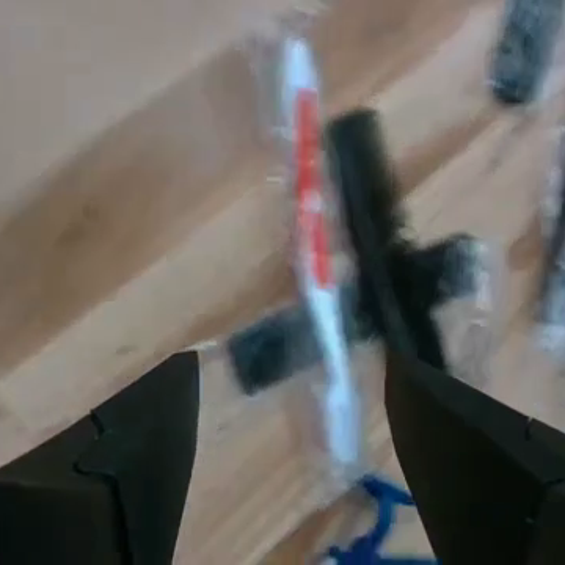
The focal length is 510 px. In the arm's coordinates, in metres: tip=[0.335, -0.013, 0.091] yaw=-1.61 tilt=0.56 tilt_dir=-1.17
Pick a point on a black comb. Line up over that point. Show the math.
Black comb: pixel (374, 220)
Spot straight below the gripper: (163, 318)
Offset right in the picture: about 0.084 m
Offset up in the picture: about 0.034 m
Picture right, in the arm's axes = (cos(yaw), sin(yaw)) = (cos(-1.61), sin(-1.61)) = (-0.039, -0.999)
Picture up, in the arm's axes = (-sin(yaw), cos(yaw)) = (0.999, -0.039)
Move = offset right * picture right + offset up * picture up = 0.084 * (-0.039, -0.999) + 0.034 * (0.999, -0.039) = (0.031, -0.085) m
Target = tip + move = (0.335, -0.013) + (0.031, -0.085) = (0.366, -0.098) m
Length of the move = sqrt(0.031^2 + (-0.085)^2) = 0.090 m
Lined up already (within 0.02 m)? 0.090 >= 0.02, so no
